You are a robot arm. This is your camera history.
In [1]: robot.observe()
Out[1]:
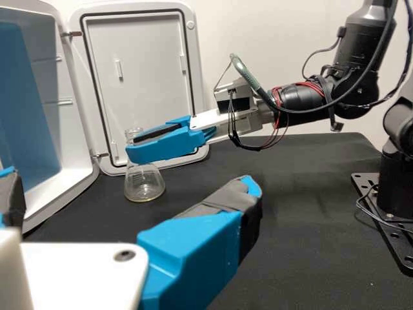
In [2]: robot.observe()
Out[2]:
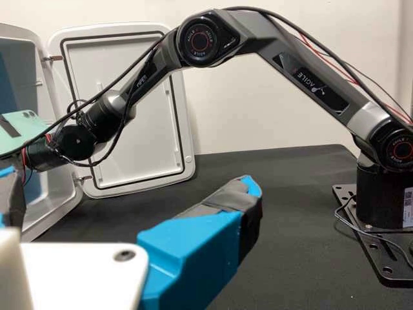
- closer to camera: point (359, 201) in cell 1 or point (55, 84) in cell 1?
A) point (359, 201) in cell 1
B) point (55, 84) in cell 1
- A)
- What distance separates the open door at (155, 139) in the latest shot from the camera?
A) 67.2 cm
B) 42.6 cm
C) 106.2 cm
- A)
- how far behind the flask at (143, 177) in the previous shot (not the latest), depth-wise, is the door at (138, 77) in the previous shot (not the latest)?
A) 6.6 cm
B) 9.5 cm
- B)
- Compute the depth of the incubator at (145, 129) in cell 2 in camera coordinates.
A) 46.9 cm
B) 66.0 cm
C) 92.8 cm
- B)
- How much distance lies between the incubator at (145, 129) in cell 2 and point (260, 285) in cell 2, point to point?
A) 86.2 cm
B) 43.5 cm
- B)
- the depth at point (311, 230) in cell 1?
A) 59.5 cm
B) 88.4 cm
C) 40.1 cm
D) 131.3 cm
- C)
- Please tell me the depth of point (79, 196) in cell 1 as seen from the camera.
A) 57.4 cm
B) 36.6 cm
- A)
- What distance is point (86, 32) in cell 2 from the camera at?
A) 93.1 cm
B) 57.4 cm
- B)
